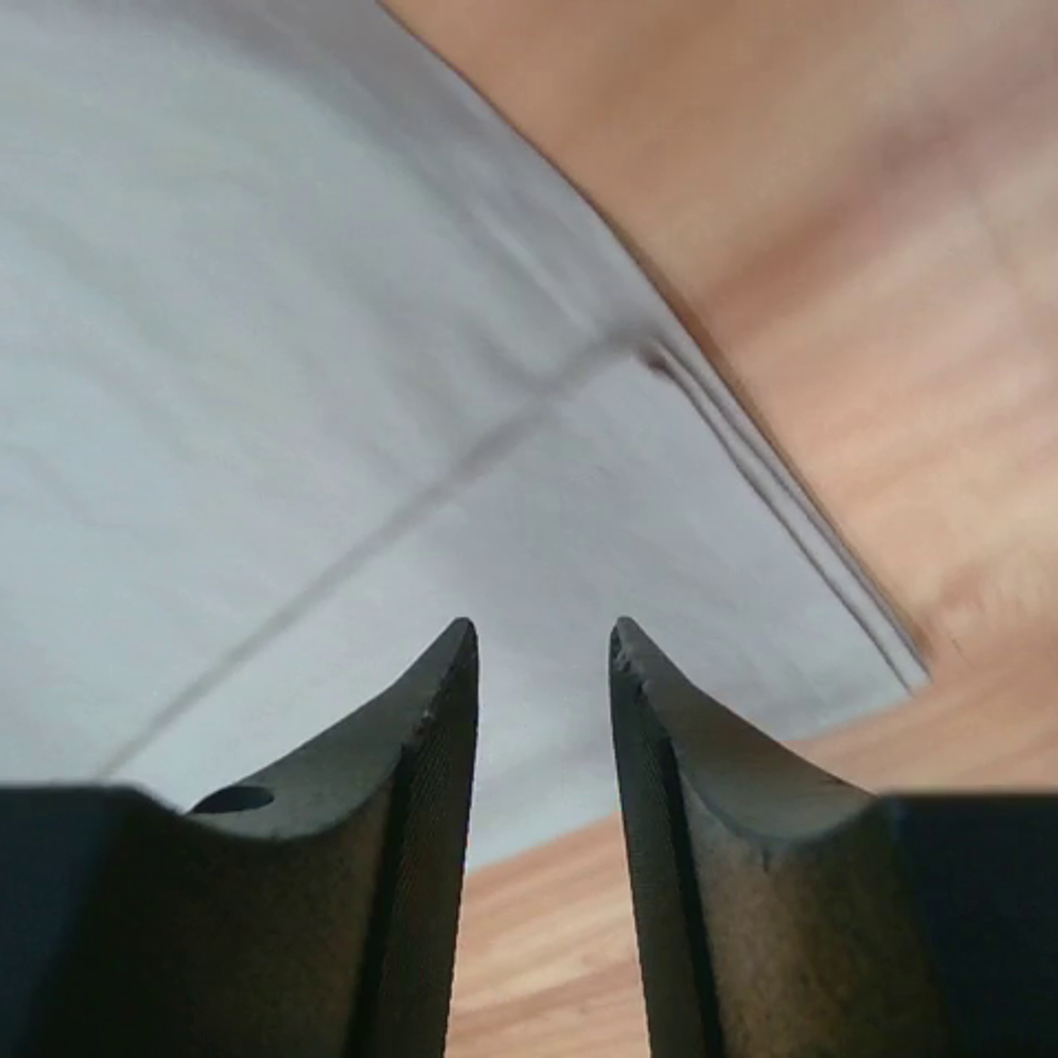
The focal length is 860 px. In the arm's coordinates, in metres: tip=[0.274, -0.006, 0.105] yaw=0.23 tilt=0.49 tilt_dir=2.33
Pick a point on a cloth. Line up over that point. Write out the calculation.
Cloth: at (254, 380)
Going straight down, the gripper lands at: (637, 456)
Offset right in the image: about -0.114 m
Offset up in the image: about 0.013 m
Image right, in the arm's axes = (cos(yaw), sin(yaw)) = (cos(0.23), sin(0.23)) = (0.974, 0.228)
Image up, in the arm's axes = (-sin(yaw), cos(yaw)) = (-0.228, 0.974)
Move = offset right * image right + offset up * image up = -0.114 * (0.974, 0.228) + 0.013 * (-0.228, 0.974) = (-0.114, -0.013) m
Target = tip + move = (0.274, -0.006) + (-0.114, -0.013) = (0.160, -0.019) m
Length of the move = sqrt((-0.114)^2 + (-0.013)^2) = 0.115 m
Lined up to begin with (within 0.02 m)? 0.115 >= 0.02, so no
